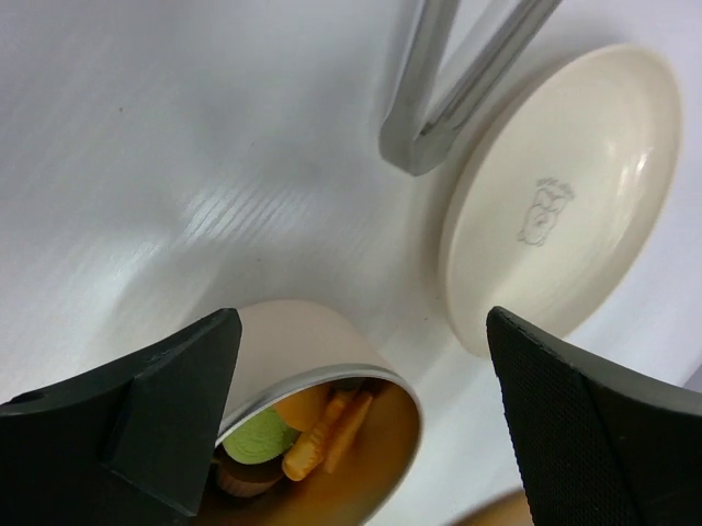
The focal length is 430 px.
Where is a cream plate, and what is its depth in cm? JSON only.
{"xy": [565, 197], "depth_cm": 27.8}
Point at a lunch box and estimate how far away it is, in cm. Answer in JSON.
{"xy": [330, 363], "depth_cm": 16.1}
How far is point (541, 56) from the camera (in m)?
0.220
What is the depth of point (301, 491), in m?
0.226
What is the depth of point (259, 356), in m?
0.164
